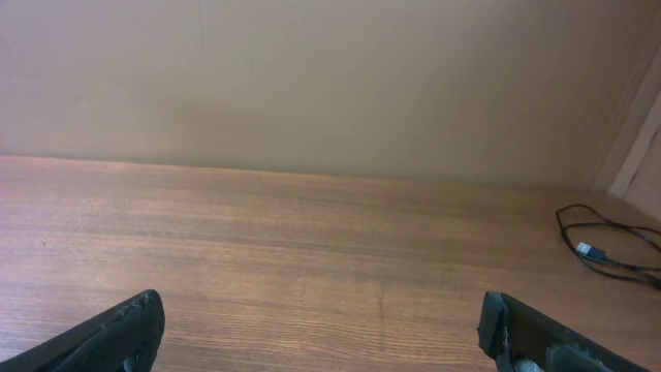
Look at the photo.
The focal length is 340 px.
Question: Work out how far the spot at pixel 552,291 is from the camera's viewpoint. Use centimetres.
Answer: 37.3 cm.

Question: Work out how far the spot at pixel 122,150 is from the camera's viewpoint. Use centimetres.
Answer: 63.9 cm.

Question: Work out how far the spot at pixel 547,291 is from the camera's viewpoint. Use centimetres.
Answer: 37.3 cm.

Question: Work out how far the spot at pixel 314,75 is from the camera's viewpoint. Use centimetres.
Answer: 57.3 cm.

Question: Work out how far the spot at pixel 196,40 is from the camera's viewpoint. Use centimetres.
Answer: 55.4 cm.

